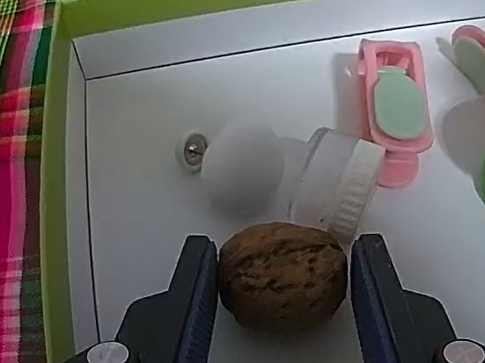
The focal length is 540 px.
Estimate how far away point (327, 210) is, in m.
0.124
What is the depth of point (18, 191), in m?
0.150
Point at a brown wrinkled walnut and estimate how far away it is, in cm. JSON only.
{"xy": [280, 272], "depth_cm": 11.0}
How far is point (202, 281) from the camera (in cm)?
10.0
